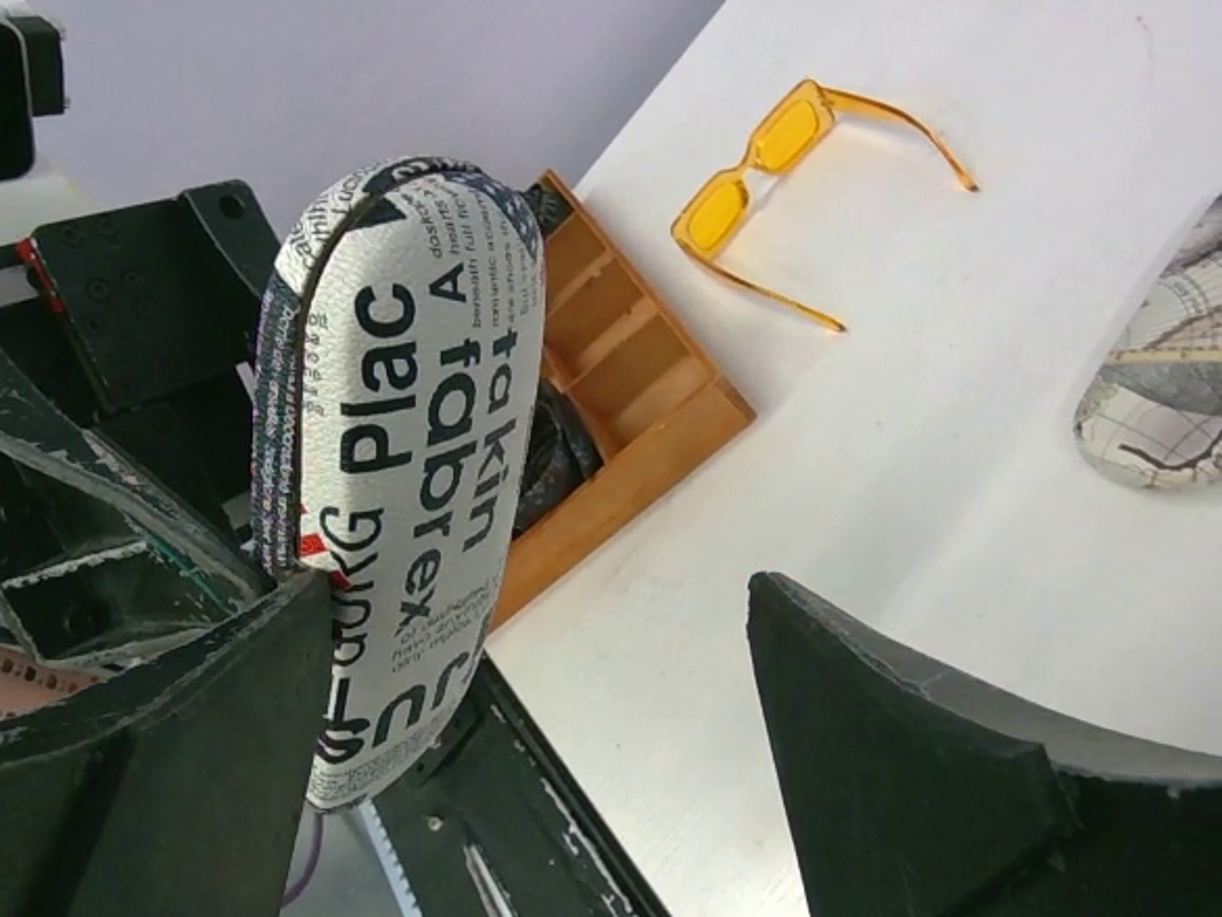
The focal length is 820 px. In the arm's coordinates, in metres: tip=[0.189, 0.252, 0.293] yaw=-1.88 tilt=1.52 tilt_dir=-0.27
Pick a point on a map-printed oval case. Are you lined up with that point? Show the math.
Map-printed oval case: pixel (402, 316)
Where the gripper would land, going straight down: (966, 849)
Offset right in the picture ≈ 0.010 m (measured parallel to the ground, though from here the point appears left of the landing spot)
Offset up in the picture ≈ 0.023 m
Picture right, in the arm's axes = (cos(yaw), sin(yaw)) = (cos(-1.88), sin(-1.88)) = (-0.304, -0.953)
Picture up, in the arm's axes = (-sin(yaw), cos(yaw)) = (0.953, -0.304)
Move = offset right × picture right + offset up × picture up = 0.010 × (-0.304, -0.953) + 0.023 × (0.953, -0.304) = (0.019, -0.017) m
Goal = tip + move = (0.189, 0.252) + (0.019, -0.017) = (0.208, 0.235) m
Length of the move = √(0.019² + (-0.017)²) = 0.025 m
Lined up (within 0.02 m)? 0.025 ≥ 0.02, so no
